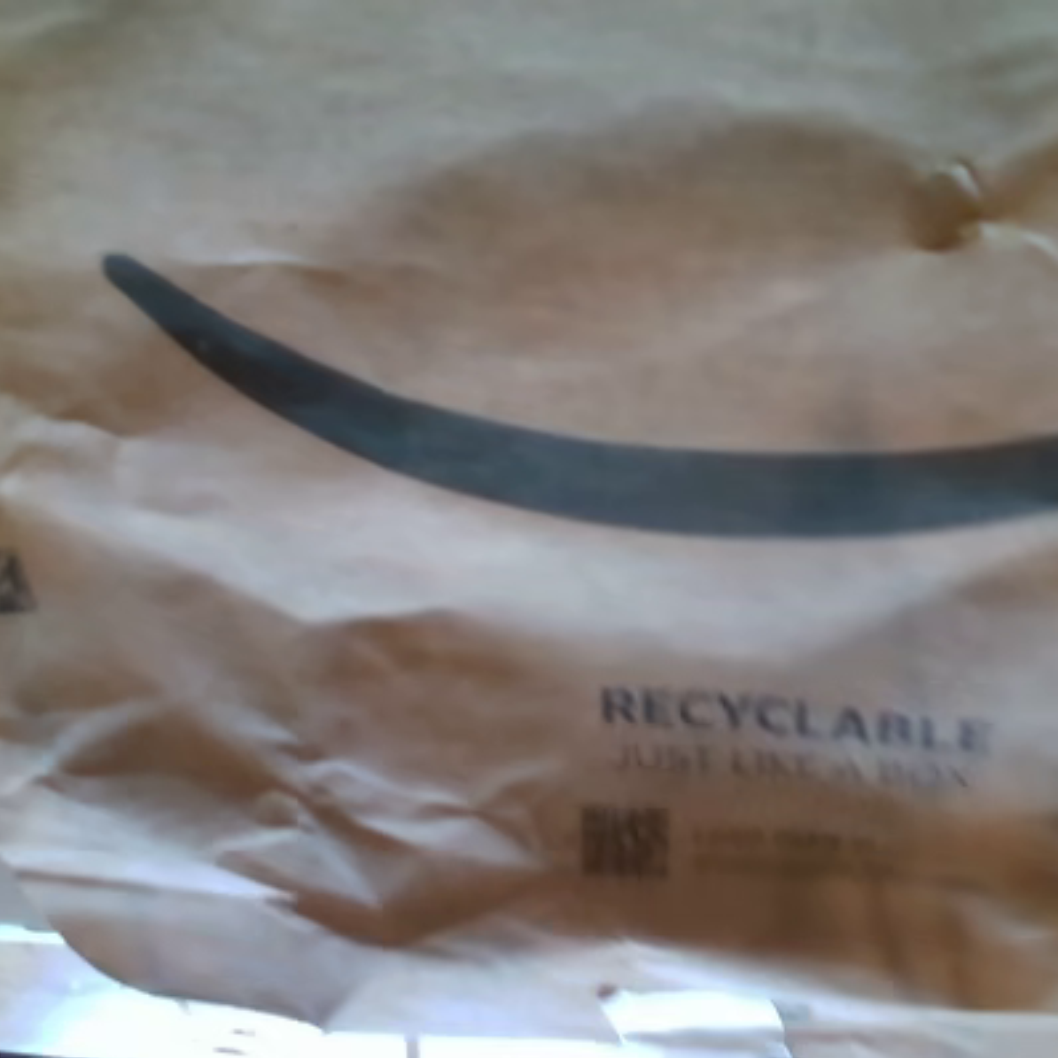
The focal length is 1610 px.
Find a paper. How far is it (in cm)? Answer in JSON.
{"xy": [538, 517], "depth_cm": 34.4}
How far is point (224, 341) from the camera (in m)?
0.321
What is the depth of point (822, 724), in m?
0.379
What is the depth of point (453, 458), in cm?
33.6
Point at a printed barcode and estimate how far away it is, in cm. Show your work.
Pixel: (626, 838)
Edge pixels: (583, 842), (668, 842)
Span in the image = 668 - 583 = 85 px
Actual span ~ 2.2 cm
Distance from the camera = focal length * actual span / span in the image = 1610 * 2.2 / 85 = 41.7 cm
